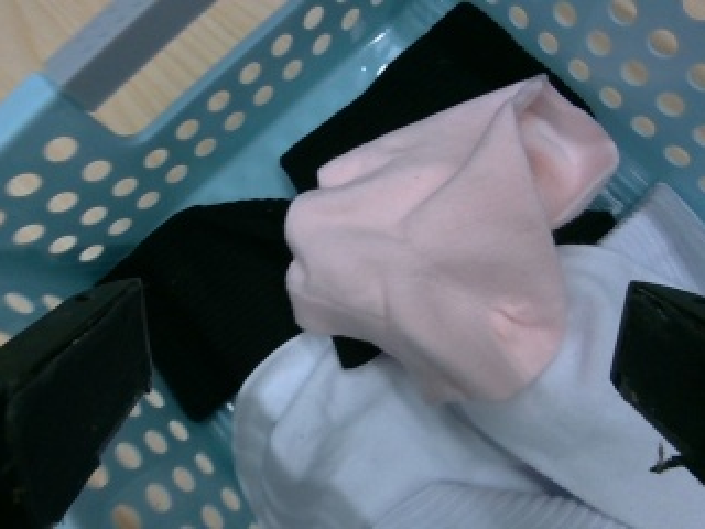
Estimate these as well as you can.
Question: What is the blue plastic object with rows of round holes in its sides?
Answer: A laundry basket

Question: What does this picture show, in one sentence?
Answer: A gripper is positioned over a blue perforated plastic basket holding pink, black and white socks.

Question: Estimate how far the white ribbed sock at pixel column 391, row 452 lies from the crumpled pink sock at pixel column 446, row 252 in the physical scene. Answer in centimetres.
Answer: Roughly 8.0 centimetres

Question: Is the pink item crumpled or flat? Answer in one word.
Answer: Crumpled

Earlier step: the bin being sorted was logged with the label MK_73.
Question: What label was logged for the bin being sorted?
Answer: MK_73

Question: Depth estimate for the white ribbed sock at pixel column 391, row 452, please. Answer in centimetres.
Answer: Roughly 17.4 centimetres

